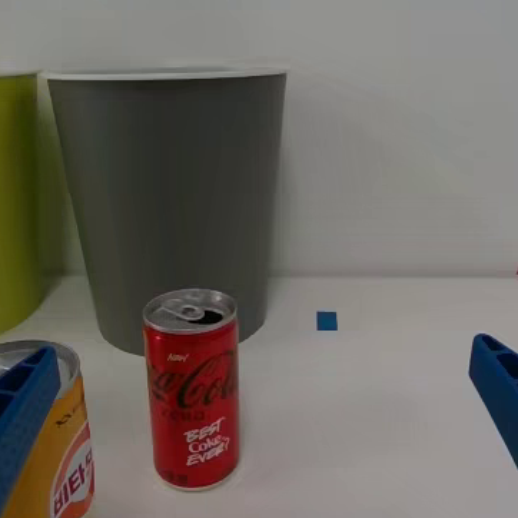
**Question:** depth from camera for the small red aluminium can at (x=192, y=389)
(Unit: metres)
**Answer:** ~0.303 m

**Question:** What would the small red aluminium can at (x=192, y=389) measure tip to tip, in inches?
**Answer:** ~4.4 in

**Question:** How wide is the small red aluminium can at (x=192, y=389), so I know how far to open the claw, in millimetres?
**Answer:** ~51 mm

